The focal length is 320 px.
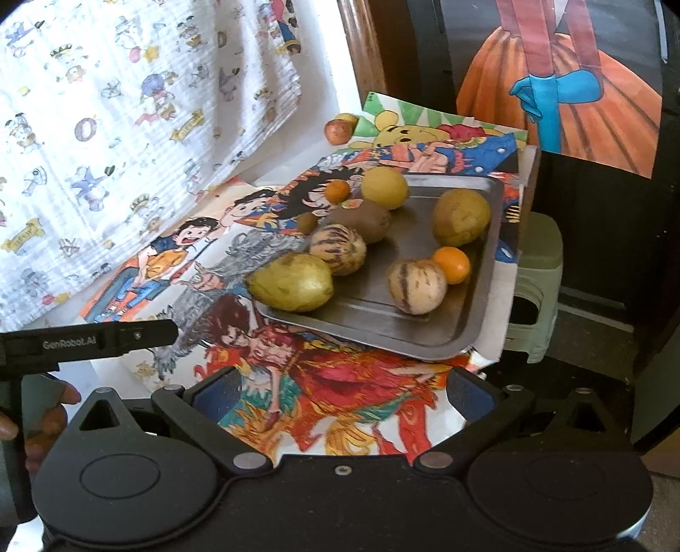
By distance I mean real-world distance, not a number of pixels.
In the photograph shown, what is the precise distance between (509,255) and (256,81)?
52.4cm

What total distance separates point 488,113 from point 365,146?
0.405 meters

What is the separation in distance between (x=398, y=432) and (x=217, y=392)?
0.117m

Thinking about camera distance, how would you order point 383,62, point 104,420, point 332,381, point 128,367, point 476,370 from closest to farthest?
point 104,420, point 476,370, point 332,381, point 128,367, point 383,62

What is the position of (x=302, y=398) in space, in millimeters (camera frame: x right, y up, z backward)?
(-30, -77, -220)

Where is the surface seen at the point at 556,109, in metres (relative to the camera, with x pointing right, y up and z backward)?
(0.548, 0.475, -0.578)

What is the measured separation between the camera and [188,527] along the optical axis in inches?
1.39

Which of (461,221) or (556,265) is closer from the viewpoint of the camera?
(461,221)

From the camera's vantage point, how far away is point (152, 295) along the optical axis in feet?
1.183

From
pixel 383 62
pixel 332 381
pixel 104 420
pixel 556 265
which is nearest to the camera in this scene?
pixel 104 420

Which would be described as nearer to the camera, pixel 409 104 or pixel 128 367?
pixel 128 367

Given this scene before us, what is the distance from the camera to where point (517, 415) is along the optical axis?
0.068 meters

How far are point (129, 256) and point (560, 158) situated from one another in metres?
1.011

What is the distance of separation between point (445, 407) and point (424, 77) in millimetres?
895

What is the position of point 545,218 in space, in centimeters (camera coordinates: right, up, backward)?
(56.2, 20.9, -73.8)

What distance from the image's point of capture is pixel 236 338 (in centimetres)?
27.6

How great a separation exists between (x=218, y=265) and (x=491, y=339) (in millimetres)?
320

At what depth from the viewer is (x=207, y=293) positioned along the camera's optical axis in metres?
0.337

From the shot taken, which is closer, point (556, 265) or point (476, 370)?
point (476, 370)

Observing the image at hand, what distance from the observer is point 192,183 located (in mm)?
463

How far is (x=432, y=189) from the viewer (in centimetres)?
40.9

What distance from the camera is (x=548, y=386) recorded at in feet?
2.524

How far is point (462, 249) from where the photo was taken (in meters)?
0.301
